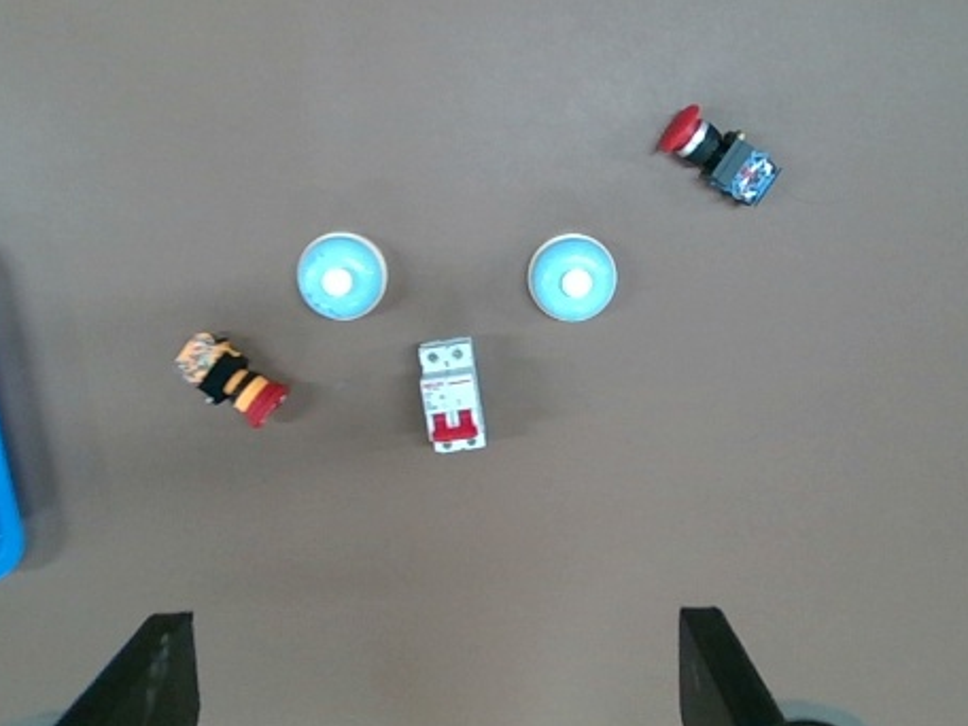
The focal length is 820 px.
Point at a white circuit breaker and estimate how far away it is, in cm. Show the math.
Position in the image: (455, 423)
Endpoints: (442, 340), (458, 449)
Apparent span = √((458 − 442)² + (449 − 340)²) = 110 px
Actual span ≈ 7.7 cm
Depth = focal length × actual span / apparent span = 820 × 7.7 / 110 = 57.4 cm
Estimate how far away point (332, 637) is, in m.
0.66
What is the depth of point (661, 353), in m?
0.62
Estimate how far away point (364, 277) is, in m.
0.57
